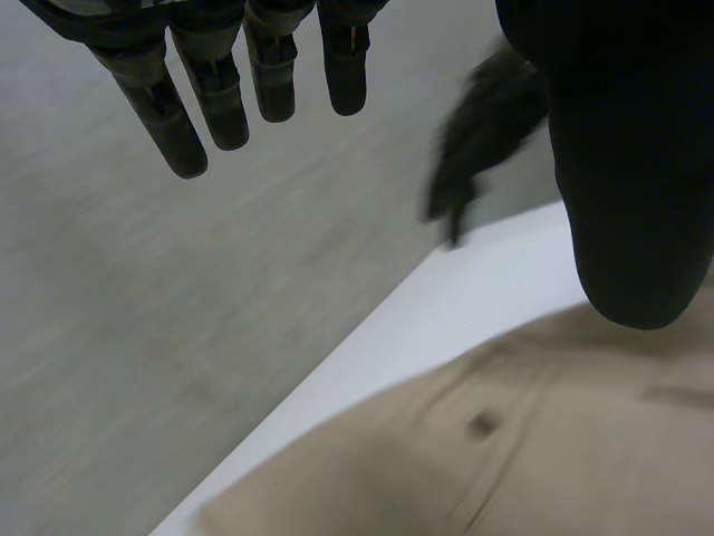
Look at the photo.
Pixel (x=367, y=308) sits 86.7 cm from the camera.
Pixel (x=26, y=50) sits 60.8 cm from the camera.
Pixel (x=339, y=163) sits 89.2 cm from the camera.
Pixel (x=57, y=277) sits 58.3 cm from the camera.
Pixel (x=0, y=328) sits 54.1 cm from the camera.
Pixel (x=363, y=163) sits 92.7 cm from the camera.
